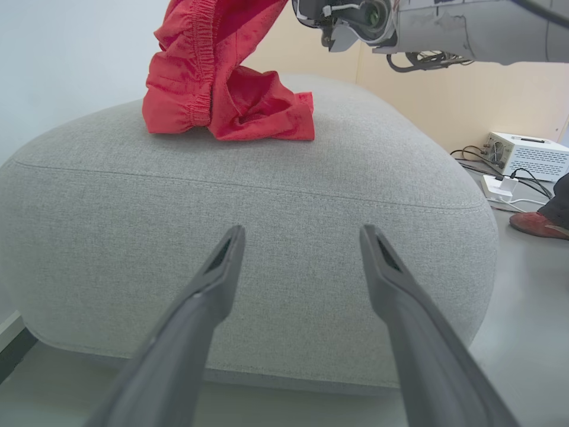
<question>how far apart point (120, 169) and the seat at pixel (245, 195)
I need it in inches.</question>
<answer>4.7 in</answer>
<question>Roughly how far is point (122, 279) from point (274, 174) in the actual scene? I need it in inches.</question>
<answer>6.9 in</answer>
